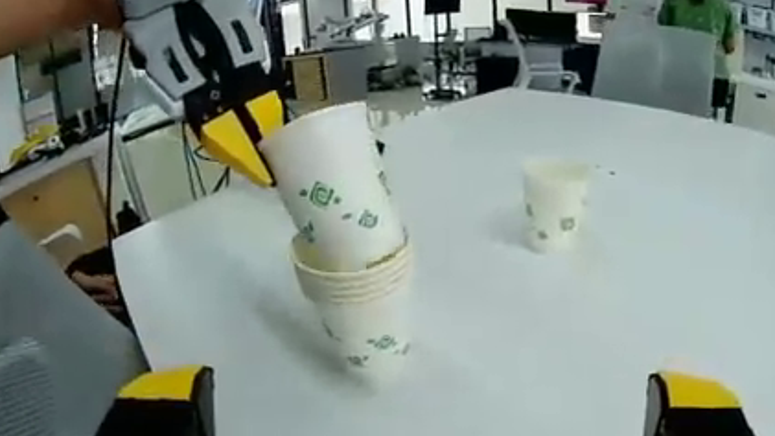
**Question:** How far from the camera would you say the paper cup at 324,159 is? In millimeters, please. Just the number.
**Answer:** 189

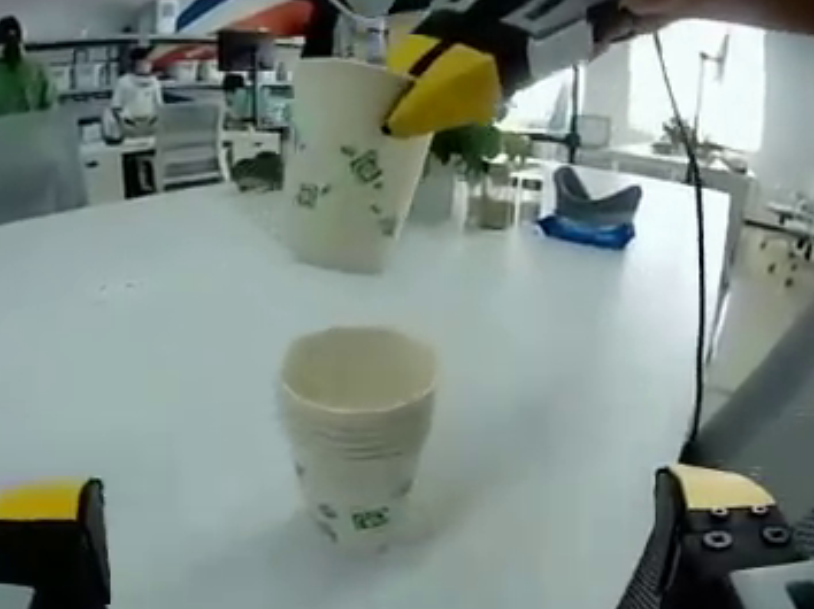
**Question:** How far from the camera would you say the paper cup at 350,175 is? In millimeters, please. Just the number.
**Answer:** 193

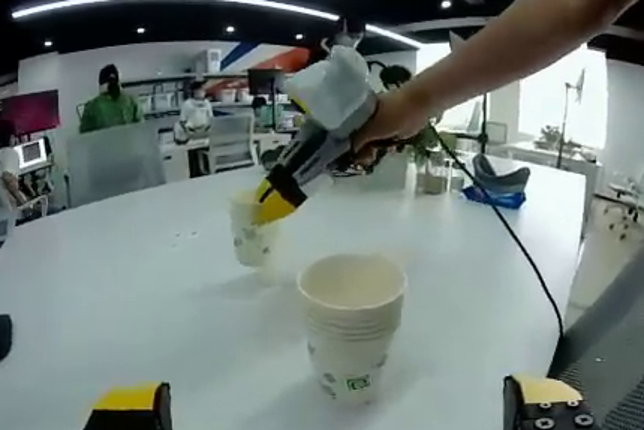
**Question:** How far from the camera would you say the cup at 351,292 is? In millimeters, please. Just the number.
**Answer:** 238

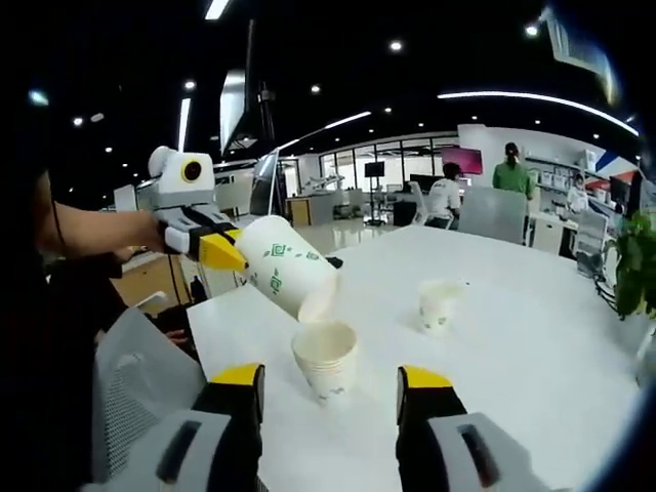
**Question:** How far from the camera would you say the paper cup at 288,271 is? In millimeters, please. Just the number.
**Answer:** 162

